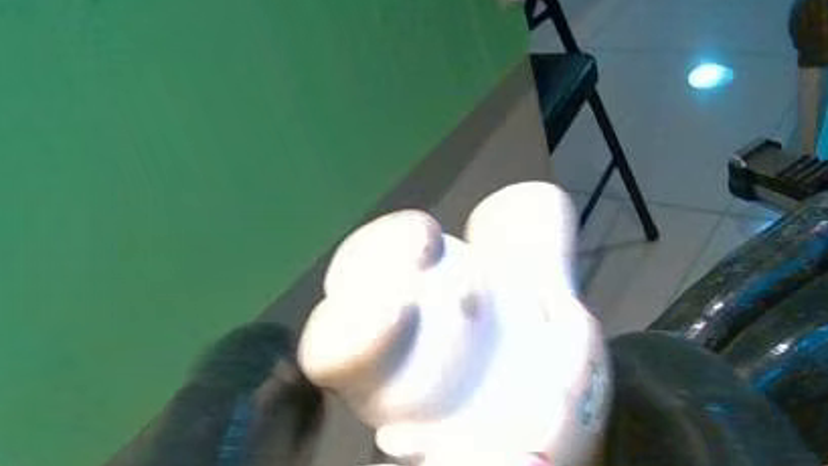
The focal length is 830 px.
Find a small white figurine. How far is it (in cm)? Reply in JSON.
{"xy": [464, 349], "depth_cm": 8.5}
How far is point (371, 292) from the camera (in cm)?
8.6
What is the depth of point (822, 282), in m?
0.12
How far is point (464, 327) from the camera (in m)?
0.09
